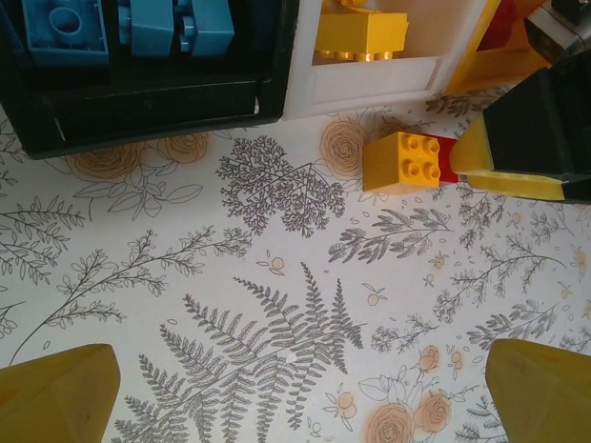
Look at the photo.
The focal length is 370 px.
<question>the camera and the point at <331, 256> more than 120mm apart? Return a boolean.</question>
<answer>true</answer>
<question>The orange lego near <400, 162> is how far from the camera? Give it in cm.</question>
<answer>22.2cm</answer>
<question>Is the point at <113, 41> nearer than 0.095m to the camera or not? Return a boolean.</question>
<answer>false</answer>
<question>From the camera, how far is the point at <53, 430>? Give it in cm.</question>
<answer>7.1cm</answer>
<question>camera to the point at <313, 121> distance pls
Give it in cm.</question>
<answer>24.4cm</answer>
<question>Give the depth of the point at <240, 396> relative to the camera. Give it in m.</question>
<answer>0.211m</answer>
